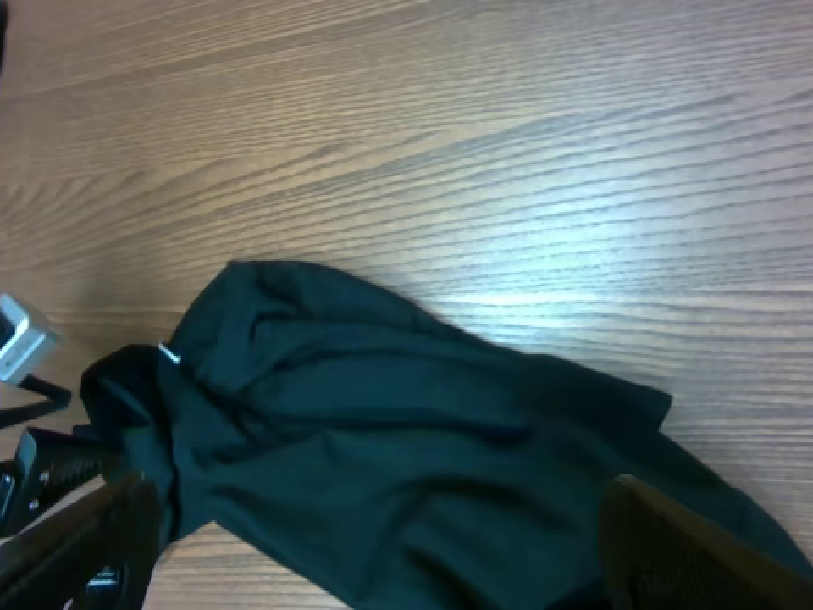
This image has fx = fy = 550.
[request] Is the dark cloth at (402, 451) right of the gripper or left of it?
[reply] right
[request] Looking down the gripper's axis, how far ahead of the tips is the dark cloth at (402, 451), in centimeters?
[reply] 23.2
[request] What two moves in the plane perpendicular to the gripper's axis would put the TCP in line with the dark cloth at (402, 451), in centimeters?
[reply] right 1.7 / down 18.0
